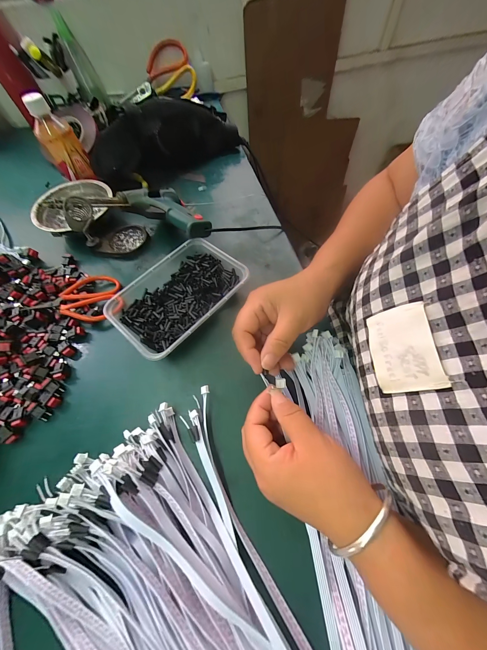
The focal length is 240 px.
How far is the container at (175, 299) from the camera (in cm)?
31.5
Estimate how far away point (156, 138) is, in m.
0.423
